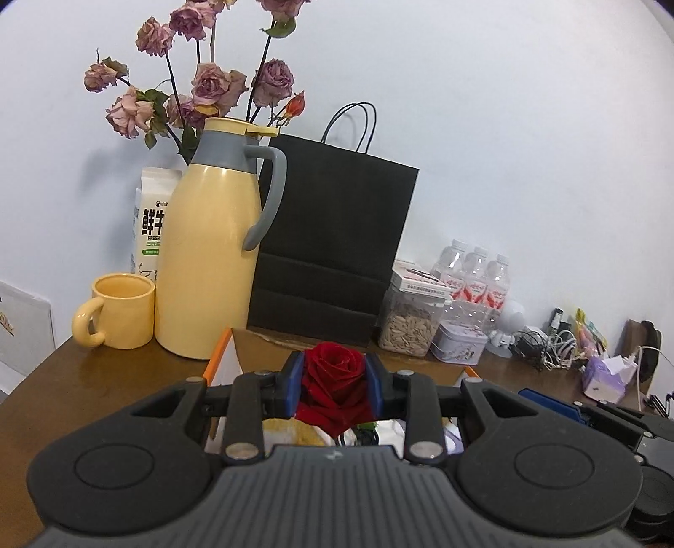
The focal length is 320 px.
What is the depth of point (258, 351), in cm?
36.7
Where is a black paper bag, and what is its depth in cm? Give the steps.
Position in the image: (328, 248)
Edges: (300, 335), (345, 150)
Size in the image = sqrt((345 - 300)^2 + (335 - 150)^2) = 190 px
True size ≈ 32.6 cm
Distance = focal length * true size / size in the image = 320 * 32.6 / 190 = 54.9 cm
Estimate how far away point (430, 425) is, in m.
0.070
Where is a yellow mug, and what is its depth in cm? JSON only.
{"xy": [120, 309], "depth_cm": 33.0}
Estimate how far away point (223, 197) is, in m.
0.347
